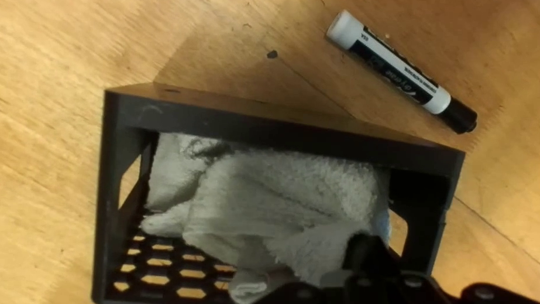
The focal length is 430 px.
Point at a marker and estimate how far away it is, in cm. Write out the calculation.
Pixel: (402, 71)
Edge pixels: (333, 21), (474, 128)
Size in the image = √((474 - 333)² + (128 - 21)²) = 177 px
Actual size ≈ 11.9 cm
Depth = focal length · actual size / size in the image = 430 · 11.9 / 177 = 28.9 cm
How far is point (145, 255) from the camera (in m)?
0.197
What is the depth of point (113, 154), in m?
0.145
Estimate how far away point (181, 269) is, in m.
0.194
